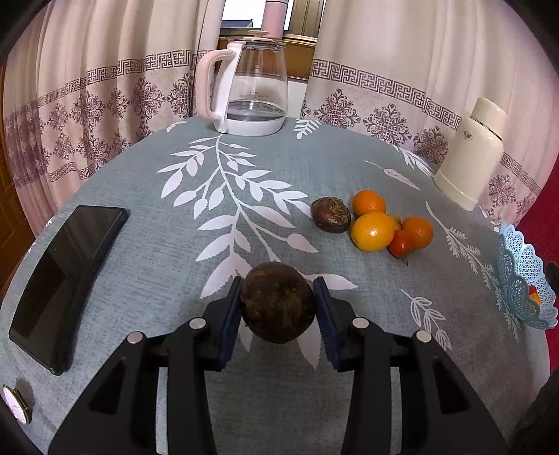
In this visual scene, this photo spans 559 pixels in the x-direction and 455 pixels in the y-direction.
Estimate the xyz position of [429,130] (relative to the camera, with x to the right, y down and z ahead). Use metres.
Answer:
(0.471, -0.307, 0.493)

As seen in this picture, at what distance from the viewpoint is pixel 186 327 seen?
0.07 m

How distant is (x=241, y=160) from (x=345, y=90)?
1.307 feet

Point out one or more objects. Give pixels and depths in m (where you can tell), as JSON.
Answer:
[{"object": "worktop", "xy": [174, 252], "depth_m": 0.159}, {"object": "glass kettle", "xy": [256, 90]}, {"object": "dark brown fruit", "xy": [278, 301], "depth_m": 0.097}]

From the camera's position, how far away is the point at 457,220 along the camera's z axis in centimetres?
27.8

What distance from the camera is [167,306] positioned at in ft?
0.41

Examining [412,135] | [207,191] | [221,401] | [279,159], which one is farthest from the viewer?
[412,135]

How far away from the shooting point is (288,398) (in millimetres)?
97

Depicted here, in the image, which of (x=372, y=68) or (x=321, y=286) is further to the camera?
(x=372, y=68)

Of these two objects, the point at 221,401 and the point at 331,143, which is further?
the point at 331,143

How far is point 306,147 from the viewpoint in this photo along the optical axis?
35.1cm

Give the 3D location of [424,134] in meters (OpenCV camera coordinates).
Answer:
(0.460, -0.296, 0.509)

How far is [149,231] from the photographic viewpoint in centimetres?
16.9

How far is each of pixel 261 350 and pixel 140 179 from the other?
0.23 m

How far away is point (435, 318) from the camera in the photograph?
14.4 centimetres

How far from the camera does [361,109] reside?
1.618 ft

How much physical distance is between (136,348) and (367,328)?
0.09 m

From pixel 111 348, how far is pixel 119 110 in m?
0.68
